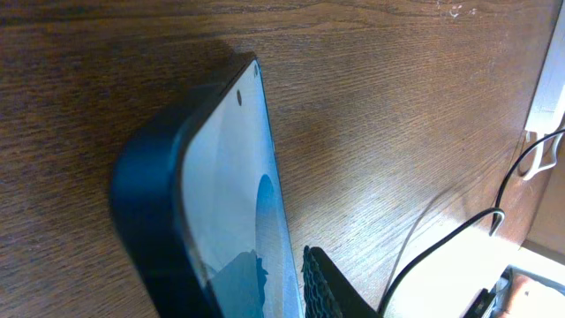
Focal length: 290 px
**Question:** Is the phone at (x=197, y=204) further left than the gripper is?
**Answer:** Yes.

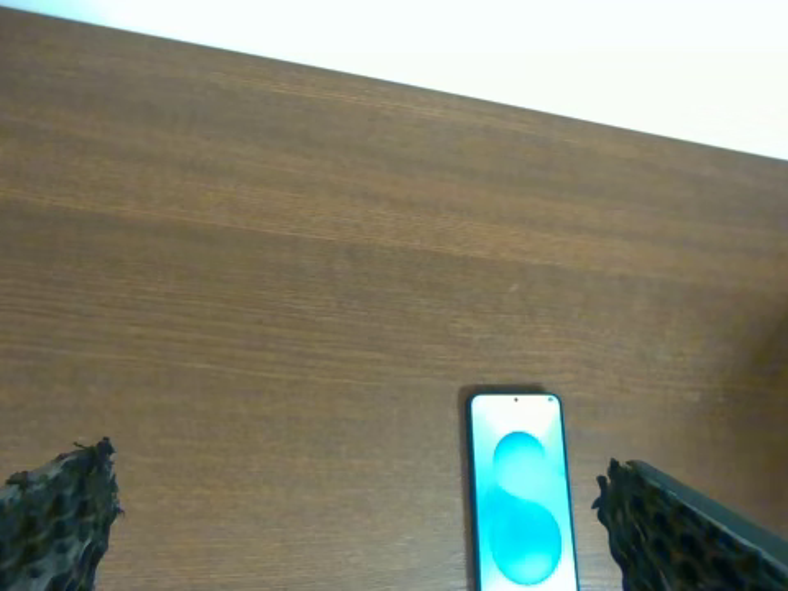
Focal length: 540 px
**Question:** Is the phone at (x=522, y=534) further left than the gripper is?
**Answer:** No.

